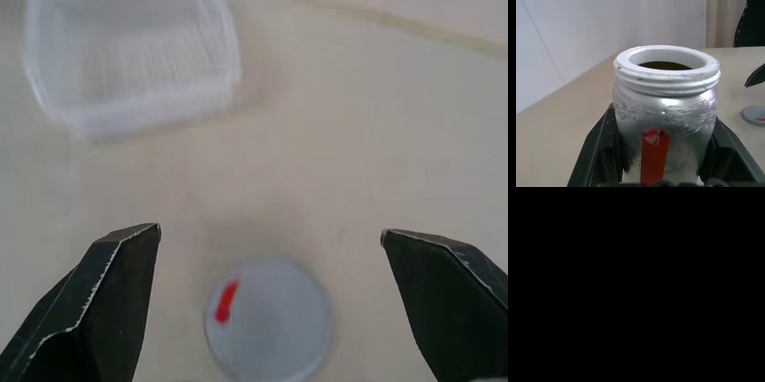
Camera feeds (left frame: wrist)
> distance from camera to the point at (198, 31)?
9.8 in
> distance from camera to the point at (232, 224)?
6.7 in
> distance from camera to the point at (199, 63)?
9.1 in
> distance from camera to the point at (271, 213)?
6.9 in
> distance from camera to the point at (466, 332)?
2.7 in
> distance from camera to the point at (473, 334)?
2.7 in
